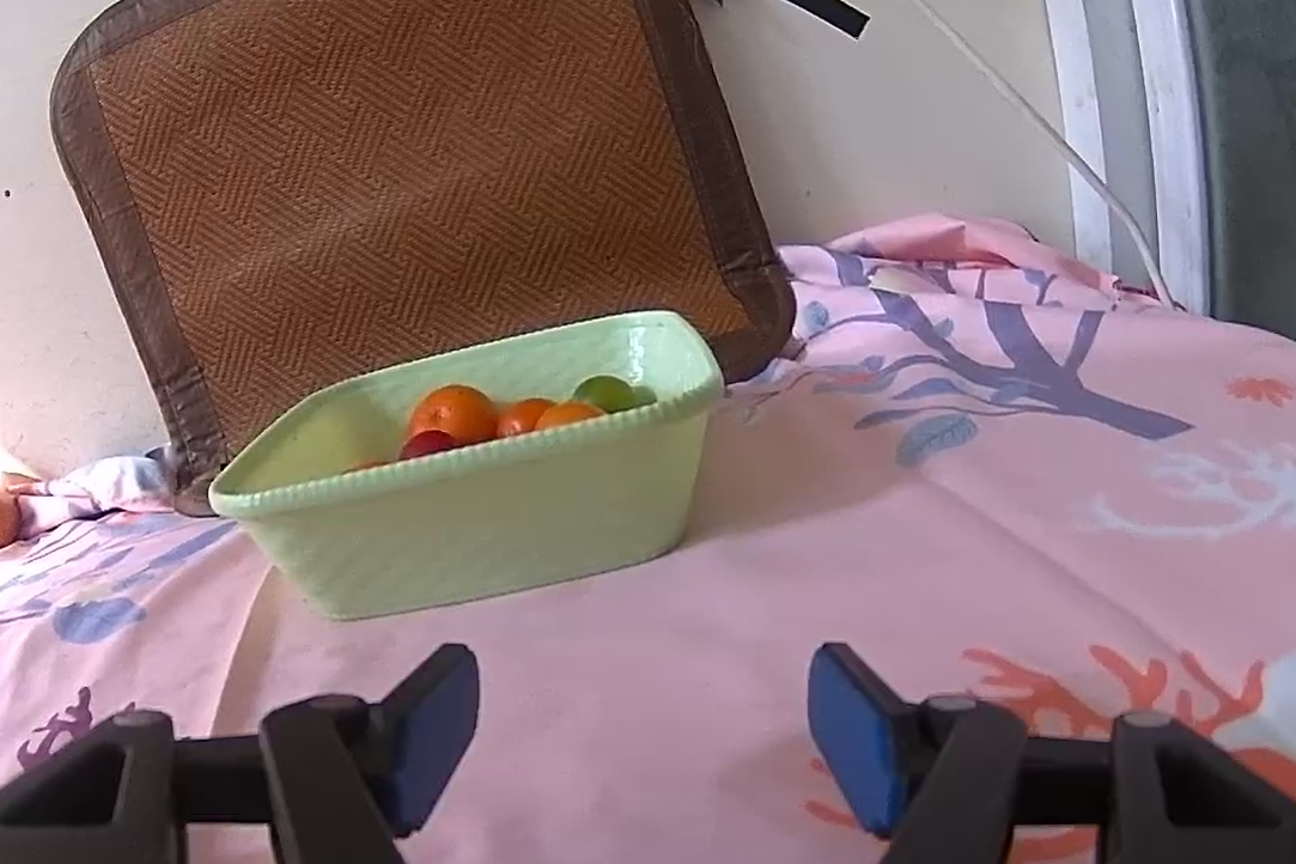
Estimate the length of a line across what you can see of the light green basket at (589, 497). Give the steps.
Actual span: about 14.7 cm
Edge pixels: (244, 525), (706, 421)
Span in the image = sqrt((706 - 244)^2 + (525 - 421)^2) = 474 px
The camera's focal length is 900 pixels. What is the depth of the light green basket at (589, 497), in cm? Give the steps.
Depth = focal length * actual span / span in the image = 900 * 14.7 / 474 = 27.9 cm
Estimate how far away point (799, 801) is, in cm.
17.2
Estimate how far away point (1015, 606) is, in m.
0.217
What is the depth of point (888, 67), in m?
0.531
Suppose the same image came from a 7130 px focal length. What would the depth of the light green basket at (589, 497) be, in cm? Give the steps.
Depth = focal length * actual span / span in the image = 7130 * 14.7 / 474 = 221.1 cm
